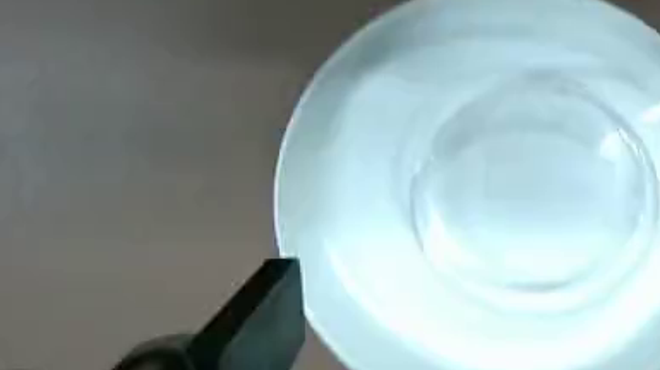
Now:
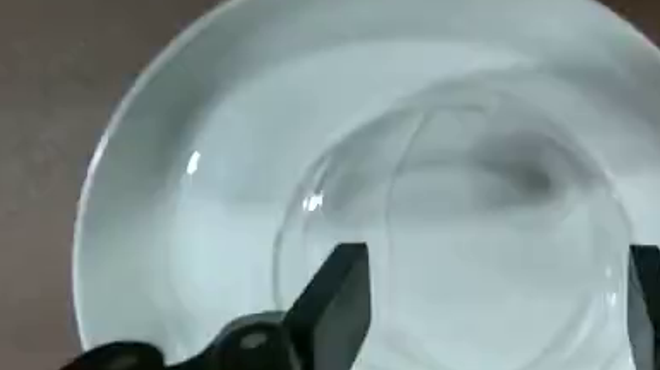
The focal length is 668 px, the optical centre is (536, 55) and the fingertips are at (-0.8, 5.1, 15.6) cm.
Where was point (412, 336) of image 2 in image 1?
[491, 248]
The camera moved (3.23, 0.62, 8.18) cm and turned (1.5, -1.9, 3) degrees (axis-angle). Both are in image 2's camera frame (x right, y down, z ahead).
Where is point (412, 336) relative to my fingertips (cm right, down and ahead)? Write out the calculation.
Match in image 1: (491, 248)
Lens distortion: small
With the camera's turn undone = (491, 248) rotated by (-1.5, 1.9, -3) degrees = (524, 268)
Disparity in x = 524 - 412 = 112 px
Pixels from centre = 524 - 536 = -12 px
Depth = (focal length * move right - pixels from centre * move ahead) / disparity = (668 * 3.23 - (-12) * 8.18) / 112 = (2157.64 - (-98.16)) / 112 = 2255.8 / 112 = 20.1 cm
Right of the camera = (x - centre x) * depth / focal length = (412 - 536) * 20.1 / 668 = -3.7 cm
Down from the camera = (y - centre y) * depth / focal length = (336 - 55) * 20.1 / 668 = 8.5 cm
From the fingertips = (right, down, depth) - fingertips = (-3.7, 8.5, 20.1) - (-0.8, 5.1, 15.6) = (-2.9, 3.4, 4.5) cm
Would closing now pinch that exact spot? no
